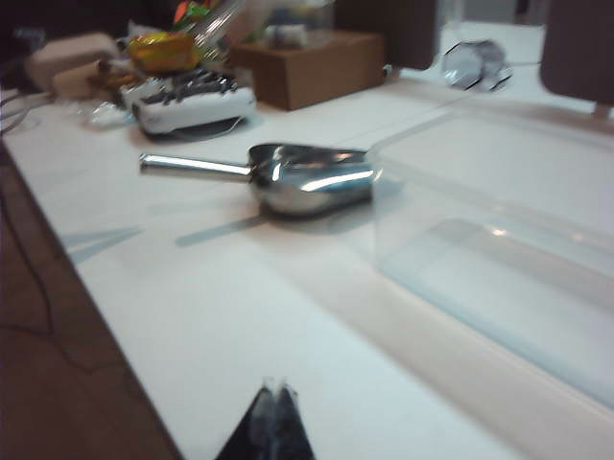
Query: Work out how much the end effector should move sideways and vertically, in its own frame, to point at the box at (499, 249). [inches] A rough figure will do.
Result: right by 6 in, down by 5 in
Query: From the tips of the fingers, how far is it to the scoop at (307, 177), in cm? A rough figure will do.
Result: 33 cm
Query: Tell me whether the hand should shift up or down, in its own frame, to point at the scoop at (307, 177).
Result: down
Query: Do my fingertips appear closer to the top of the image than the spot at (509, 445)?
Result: yes
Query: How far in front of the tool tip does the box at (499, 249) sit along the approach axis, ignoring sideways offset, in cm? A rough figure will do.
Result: 24 cm
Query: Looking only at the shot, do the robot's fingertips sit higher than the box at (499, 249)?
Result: no
